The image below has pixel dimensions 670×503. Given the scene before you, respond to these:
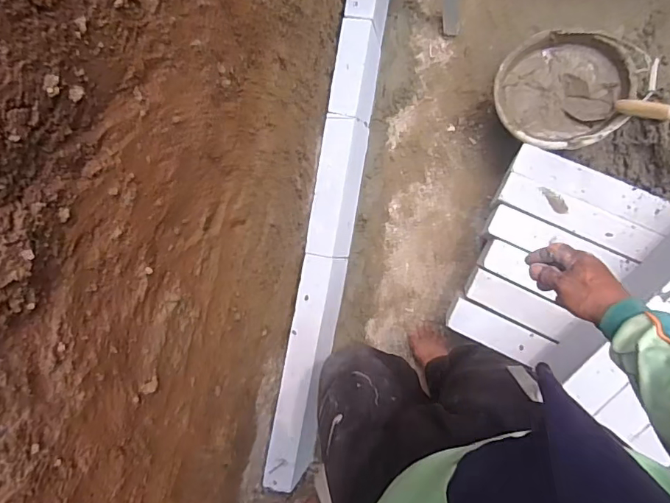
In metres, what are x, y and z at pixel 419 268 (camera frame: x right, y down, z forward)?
(0.238, 0.047, 1.330)

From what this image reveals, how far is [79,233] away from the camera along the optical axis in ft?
1.519

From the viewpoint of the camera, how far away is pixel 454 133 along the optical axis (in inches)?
51.33

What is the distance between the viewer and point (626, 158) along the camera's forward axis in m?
1.201

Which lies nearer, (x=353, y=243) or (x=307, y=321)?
(x=307, y=321)

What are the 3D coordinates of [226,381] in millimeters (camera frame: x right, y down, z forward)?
(-201, 240, 880)

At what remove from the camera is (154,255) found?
58.7cm

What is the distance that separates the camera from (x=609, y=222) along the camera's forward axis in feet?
3.445

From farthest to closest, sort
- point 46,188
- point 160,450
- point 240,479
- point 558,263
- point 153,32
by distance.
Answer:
point 240,479, point 160,450, point 558,263, point 153,32, point 46,188

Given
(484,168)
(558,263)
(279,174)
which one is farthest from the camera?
(484,168)

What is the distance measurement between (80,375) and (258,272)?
45.4 centimetres

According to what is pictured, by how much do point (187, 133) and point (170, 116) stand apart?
4.1 cm

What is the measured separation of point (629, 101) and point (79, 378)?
1.140 meters

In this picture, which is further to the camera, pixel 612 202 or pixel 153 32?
pixel 612 202

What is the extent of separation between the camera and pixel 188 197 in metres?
0.641

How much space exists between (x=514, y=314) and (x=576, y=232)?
0.765 feet

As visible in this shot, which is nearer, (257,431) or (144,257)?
(144,257)

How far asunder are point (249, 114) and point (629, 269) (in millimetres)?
861

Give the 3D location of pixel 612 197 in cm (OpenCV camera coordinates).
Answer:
(61.9, -12.1, 104.6)

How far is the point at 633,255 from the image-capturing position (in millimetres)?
1030

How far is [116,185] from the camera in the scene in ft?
1.627

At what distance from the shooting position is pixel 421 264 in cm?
133.0

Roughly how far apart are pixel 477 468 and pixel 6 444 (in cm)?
40.5
